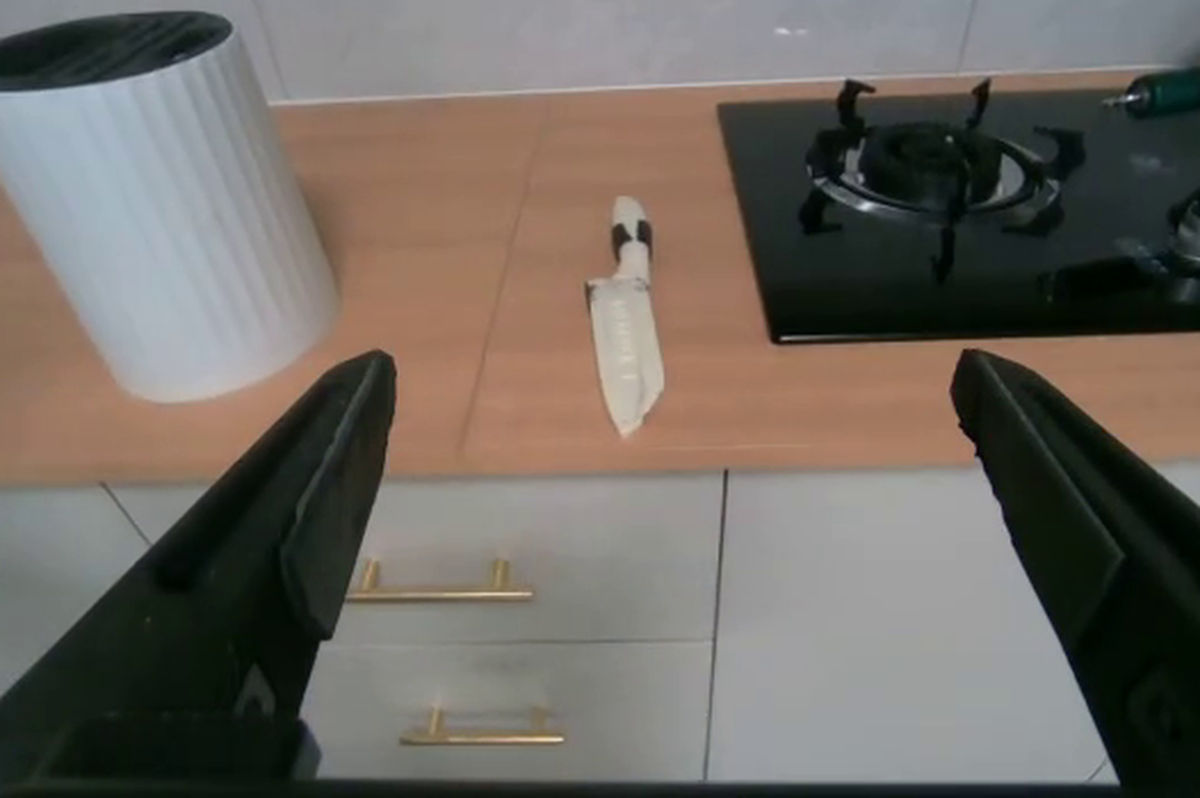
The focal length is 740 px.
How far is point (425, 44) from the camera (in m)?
0.845
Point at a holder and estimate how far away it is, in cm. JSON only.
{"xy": [149, 194], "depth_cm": 38.8}
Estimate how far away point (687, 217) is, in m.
0.617
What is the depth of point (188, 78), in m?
0.381
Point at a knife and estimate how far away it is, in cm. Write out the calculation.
Location: (628, 320)
Endpoints: (591, 319), (652, 314)
Size in pixels = √((652 - 591)² + (319 - 314)²) = 61 px
True size ≈ 4.1 cm
Distance from the camera = focal length × true size / size in pixels = 740 × 4.1 / 61 = 49.7 cm
